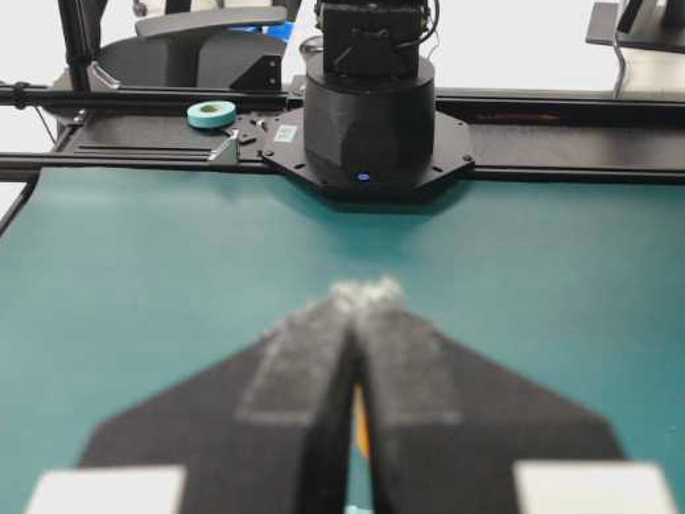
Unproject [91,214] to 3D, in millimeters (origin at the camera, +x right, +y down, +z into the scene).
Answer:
(-219, -37, 756)

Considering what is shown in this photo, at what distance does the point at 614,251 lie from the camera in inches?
27.71

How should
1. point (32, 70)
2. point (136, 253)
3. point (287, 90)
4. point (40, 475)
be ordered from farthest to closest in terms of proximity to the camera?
1. point (32, 70)
2. point (287, 90)
3. point (136, 253)
4. point (40, 475)

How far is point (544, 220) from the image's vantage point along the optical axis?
749 millimetres

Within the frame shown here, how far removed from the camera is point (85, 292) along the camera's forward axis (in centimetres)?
65.3

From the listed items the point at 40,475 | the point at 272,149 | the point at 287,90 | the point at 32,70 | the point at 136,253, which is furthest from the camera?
the point at 32,70

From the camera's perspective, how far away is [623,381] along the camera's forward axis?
1.856 feet

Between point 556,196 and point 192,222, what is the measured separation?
330 millimetres

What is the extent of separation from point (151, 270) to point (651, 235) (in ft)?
1.372

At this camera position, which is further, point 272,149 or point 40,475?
point 272,149

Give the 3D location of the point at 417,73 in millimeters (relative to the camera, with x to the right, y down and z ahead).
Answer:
(65, -158, 741)

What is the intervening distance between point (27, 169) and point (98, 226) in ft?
0.455

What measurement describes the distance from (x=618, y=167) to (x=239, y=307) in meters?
0.408

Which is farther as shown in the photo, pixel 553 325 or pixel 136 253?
pixel 136 253

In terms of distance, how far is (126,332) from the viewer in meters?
0.611

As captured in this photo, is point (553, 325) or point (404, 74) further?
point (404, 74)

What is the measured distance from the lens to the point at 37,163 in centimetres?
82.8

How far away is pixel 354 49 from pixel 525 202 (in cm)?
21.0

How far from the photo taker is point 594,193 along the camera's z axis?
791 millimetres

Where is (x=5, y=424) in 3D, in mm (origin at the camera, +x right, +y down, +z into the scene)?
(-207, 103, 530)

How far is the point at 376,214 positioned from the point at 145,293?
0.218 m

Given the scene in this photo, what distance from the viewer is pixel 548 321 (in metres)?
0.622

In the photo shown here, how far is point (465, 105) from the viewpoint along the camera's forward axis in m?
0.928
